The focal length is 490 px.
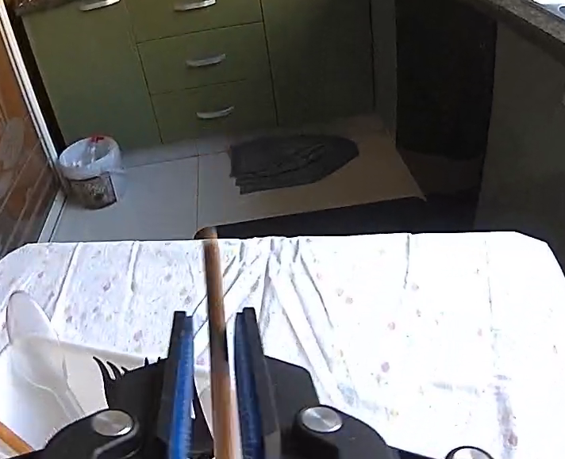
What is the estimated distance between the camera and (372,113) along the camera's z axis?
194.5cm

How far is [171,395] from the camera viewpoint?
0.086 meters

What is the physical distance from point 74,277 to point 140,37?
139.3 centimetres

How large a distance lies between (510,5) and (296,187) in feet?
3.535

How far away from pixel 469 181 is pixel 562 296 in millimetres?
818

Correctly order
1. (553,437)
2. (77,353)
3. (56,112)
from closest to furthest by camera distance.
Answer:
(77,353) → (553,437) → (56,112)

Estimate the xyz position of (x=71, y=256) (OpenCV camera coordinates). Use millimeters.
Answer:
(-221, 30, 481)

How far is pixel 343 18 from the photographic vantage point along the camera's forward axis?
5.432 feet

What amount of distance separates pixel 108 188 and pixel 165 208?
0.239m

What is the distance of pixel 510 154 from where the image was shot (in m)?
0.906

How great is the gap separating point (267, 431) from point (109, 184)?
1.794 meters

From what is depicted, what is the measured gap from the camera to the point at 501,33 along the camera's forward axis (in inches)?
32.37

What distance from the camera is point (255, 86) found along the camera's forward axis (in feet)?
5.910

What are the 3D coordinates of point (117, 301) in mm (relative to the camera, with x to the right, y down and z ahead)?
(-150, 67, 427)

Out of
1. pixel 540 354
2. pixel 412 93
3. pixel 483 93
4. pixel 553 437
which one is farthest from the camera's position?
pixel 412 93

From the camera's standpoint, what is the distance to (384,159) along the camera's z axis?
181.0 centimetres

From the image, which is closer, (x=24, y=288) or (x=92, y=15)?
(x=24, y=288)

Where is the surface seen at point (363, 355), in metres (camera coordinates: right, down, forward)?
(0.064, 0.096, 0.365)

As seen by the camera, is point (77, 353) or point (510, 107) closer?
point (77, 353)

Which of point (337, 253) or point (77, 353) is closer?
point (77, 353)

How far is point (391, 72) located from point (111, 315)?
1431 millimetres

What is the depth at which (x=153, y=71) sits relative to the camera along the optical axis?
1.697 m

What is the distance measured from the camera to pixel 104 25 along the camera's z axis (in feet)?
5.073
